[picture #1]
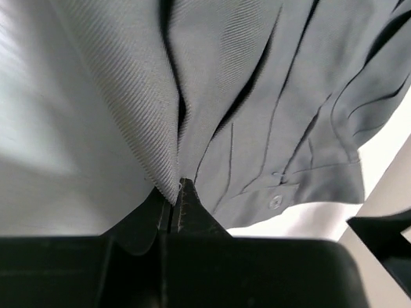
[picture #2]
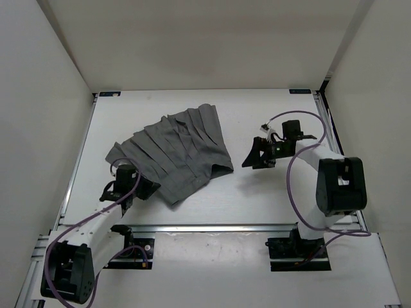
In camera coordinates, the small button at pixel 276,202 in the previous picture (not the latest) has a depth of 306 mm.
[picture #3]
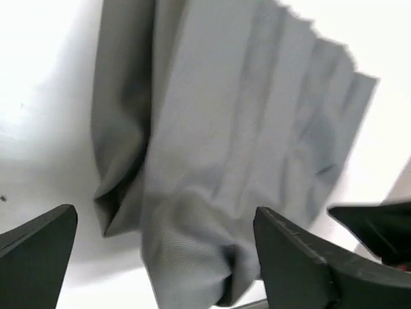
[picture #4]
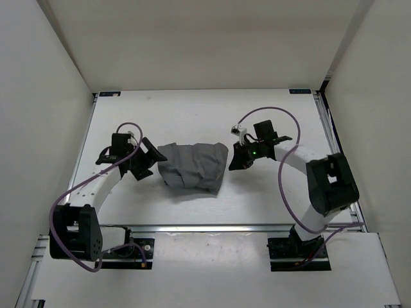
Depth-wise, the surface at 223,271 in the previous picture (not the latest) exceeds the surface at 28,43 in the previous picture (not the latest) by 31 mm.
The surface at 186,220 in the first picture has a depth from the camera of 91 mm.
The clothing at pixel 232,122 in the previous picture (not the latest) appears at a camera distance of 211 mm.
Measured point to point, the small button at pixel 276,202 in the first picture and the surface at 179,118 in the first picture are 196 mm apart.
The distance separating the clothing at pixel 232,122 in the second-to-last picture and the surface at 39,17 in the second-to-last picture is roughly 121 mm.
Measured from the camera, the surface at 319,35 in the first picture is 200 mm away.
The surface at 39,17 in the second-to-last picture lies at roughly 160 mm from the camera.
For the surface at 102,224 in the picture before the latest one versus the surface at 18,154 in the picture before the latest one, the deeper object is the surface at 102,224 in the picture before the latest one.
